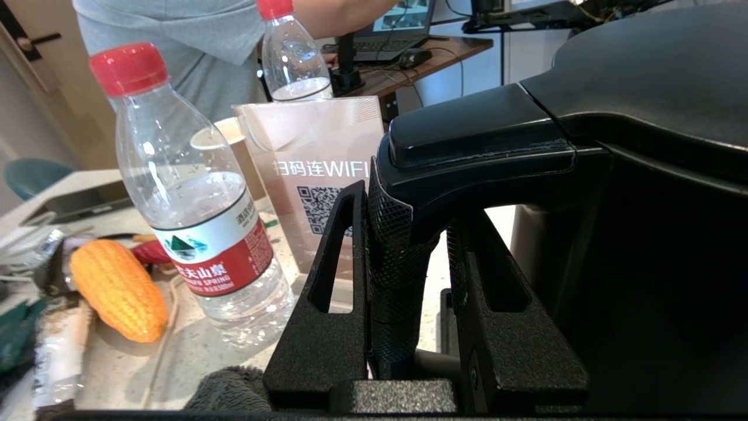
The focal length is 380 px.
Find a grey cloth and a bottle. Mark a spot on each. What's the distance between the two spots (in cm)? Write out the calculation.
Grey cloth: at (203, 33), depth ≈ 61.2 cm
Bottle: at (188, 192), depth ≈ 21.3 cm
Gap across the image ≈ 33.5 cm
Depth gap = 61.2 - 21.3 = 39.9 cm
Distance = √(gap across the image² + depth gap²) = √(33.5² + 39.9²) = 52.1 cm
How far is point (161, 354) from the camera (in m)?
0.29
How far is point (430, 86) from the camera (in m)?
1.59
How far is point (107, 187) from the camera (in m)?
0.56
